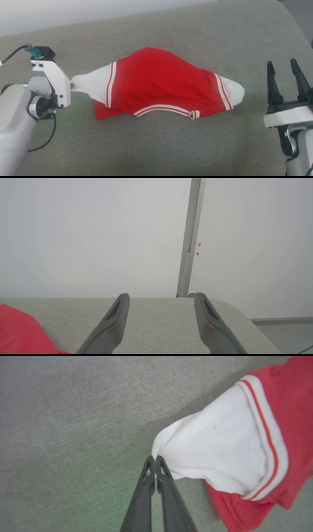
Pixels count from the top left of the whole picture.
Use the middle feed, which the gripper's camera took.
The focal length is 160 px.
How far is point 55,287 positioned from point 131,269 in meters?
0.277

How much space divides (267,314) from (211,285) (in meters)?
0.396

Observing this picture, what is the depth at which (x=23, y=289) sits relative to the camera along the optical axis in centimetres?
54.6

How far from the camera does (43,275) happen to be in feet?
1.775

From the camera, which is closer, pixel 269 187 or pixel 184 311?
pixel 184 311

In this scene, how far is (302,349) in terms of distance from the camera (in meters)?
0.745

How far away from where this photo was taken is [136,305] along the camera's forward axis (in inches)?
15.81

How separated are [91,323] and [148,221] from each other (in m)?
0.356

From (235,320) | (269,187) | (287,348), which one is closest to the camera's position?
(235,320)

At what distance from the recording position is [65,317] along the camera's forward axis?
1.097ft

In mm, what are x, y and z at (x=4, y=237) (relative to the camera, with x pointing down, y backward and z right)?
(-89, -481, -468)

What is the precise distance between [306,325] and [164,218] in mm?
1073

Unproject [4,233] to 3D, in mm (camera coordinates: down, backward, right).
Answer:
(-101, -477, -465)

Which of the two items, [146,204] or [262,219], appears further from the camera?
[262,219]

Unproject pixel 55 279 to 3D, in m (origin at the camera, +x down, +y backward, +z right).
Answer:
(0.048, -0.554, -0.351)

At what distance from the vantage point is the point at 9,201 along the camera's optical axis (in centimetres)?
45.0

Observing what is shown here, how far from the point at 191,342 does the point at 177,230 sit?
0.379m

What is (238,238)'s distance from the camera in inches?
26.48

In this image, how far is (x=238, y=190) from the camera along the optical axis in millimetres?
603

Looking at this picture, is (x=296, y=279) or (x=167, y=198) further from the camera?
(x=296, y=279)

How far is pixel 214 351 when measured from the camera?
0.072m

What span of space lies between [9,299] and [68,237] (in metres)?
0.233

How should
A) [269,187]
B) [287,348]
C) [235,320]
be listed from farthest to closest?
[287,348]
[269,187]
[235,320]
